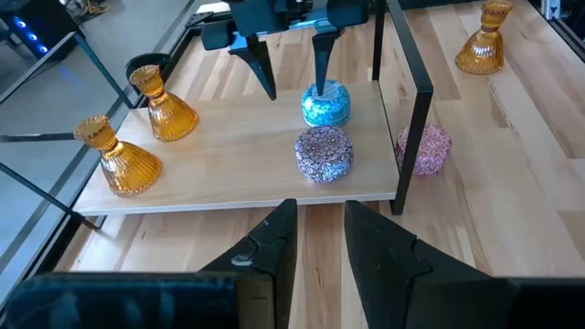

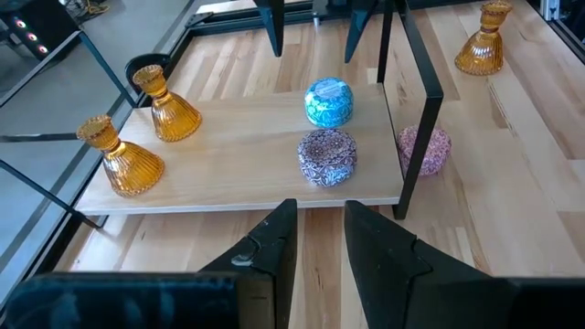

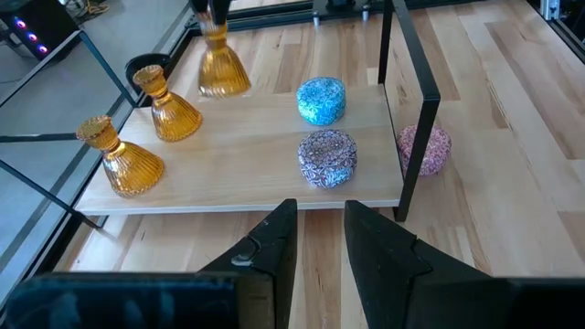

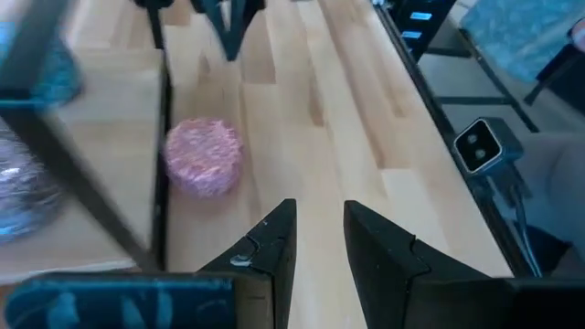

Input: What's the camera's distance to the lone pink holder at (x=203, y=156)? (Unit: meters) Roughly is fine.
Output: It's roughly 0.23 metres from the lens.
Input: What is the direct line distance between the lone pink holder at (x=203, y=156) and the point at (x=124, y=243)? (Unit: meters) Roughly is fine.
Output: approx 0.10 metres
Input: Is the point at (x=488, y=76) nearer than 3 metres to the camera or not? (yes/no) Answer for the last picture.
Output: yes
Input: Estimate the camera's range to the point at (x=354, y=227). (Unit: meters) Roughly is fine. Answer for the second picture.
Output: I'd say 0.09 metres.
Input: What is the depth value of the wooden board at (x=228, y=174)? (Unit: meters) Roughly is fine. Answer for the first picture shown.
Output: It's 0.36 metres away.
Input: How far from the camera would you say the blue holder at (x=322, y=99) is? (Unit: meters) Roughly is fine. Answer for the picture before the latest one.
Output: Roughly 0.36 metres from the viewpoint.
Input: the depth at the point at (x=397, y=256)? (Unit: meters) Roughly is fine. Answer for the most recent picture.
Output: Roughly 0.07 metres.
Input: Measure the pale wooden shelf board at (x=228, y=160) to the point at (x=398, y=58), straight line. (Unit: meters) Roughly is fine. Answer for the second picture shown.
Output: roughly 0.37 metres
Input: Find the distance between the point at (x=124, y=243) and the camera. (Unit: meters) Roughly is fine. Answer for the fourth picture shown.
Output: Depth: 0.15 metres.
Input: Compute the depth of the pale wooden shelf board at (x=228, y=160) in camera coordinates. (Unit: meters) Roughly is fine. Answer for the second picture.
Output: Estimated at 0.38 metres.
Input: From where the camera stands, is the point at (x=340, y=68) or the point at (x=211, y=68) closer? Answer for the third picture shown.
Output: The point at (x=211, y=68) sits closer.
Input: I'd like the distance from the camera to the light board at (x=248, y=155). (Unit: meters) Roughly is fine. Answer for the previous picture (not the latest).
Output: Its depth is about 0.38 metres.
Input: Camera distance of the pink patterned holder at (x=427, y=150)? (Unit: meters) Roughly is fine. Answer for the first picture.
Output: Approximately 0.35 metres.
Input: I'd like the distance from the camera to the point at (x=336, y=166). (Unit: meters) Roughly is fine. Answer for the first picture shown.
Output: The camera is 0.30 metres from the point at (x=336, y=166).
